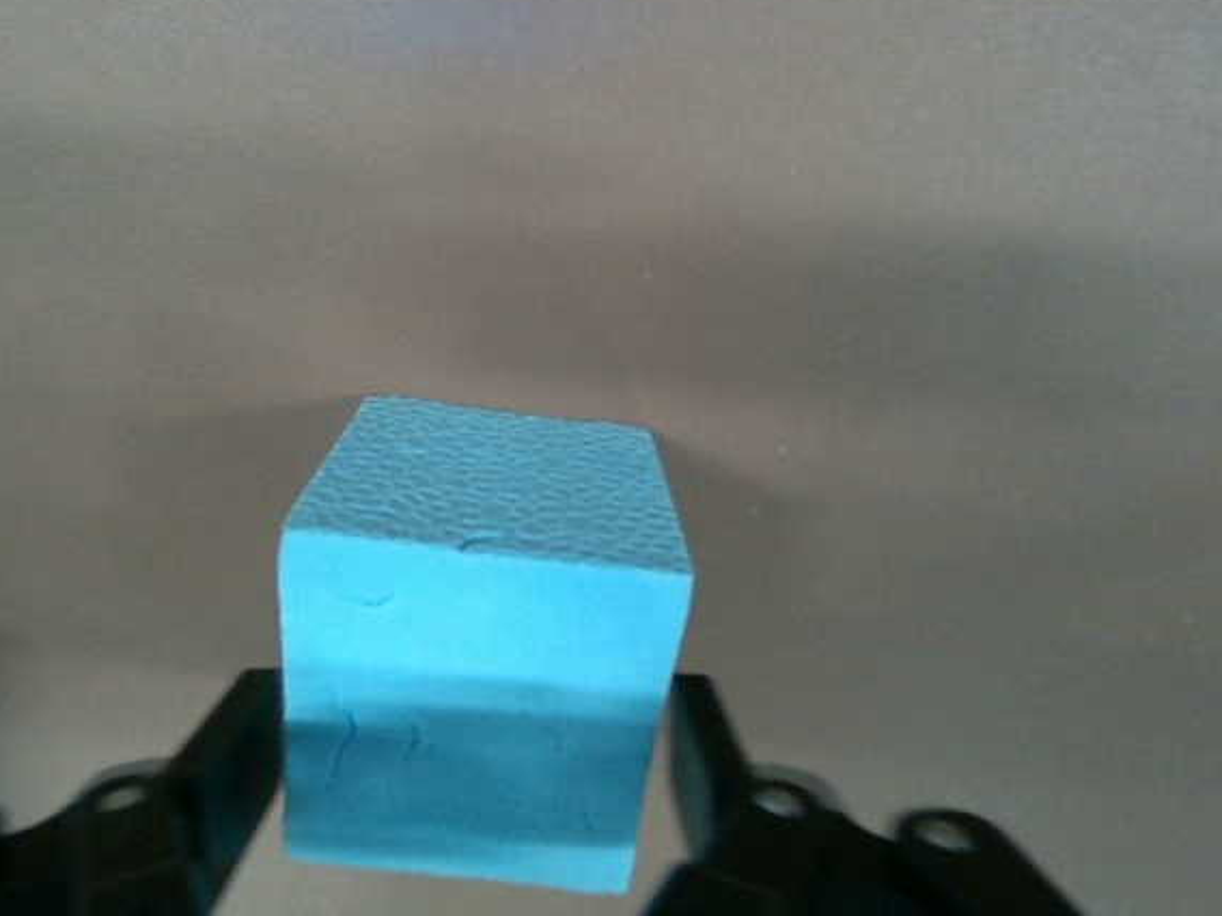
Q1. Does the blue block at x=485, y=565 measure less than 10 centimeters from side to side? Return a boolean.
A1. true

